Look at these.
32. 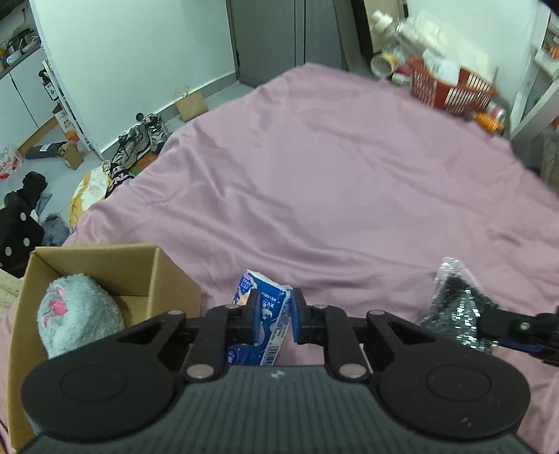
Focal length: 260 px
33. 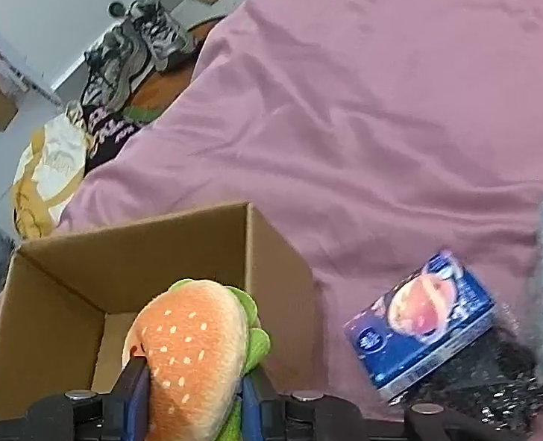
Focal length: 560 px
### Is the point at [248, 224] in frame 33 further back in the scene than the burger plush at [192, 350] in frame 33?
Yes

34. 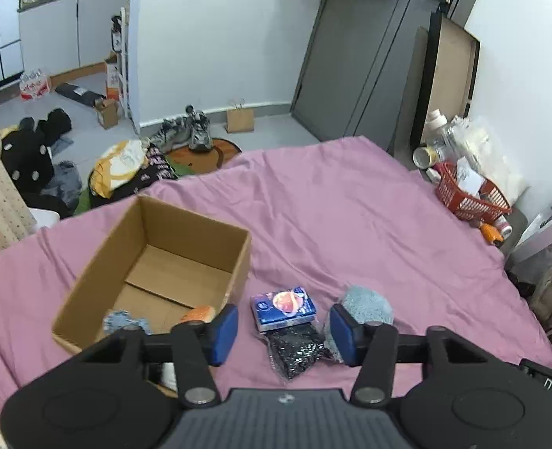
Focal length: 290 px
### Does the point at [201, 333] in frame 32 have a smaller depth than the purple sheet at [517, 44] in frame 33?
Yes

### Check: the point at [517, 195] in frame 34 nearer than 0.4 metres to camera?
No

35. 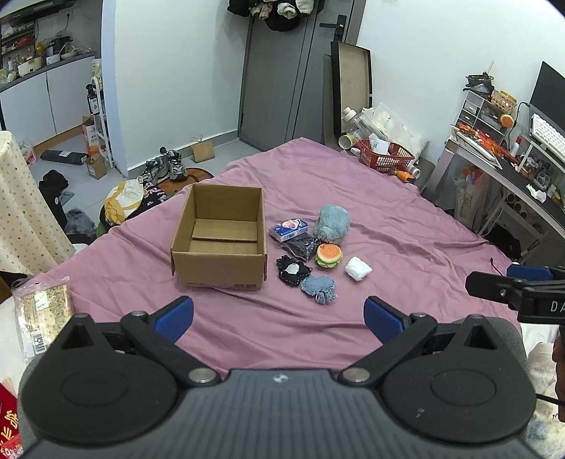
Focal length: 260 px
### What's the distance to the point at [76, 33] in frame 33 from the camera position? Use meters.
1.229 metres

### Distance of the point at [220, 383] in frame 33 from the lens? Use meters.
0.122 metres

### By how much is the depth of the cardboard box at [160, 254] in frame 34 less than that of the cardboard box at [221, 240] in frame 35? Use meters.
0.152 metres

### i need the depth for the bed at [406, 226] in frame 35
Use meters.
0.625 metres

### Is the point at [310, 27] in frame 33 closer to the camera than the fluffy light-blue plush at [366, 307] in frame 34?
No

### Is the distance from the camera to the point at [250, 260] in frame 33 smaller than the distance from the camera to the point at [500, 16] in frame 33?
Yes

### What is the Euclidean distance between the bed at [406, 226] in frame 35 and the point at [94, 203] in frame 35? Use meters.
1.441 metres

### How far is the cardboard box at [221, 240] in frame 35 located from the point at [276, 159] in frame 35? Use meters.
0.374 metres

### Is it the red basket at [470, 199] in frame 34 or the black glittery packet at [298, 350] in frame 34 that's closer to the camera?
The black glittery packet

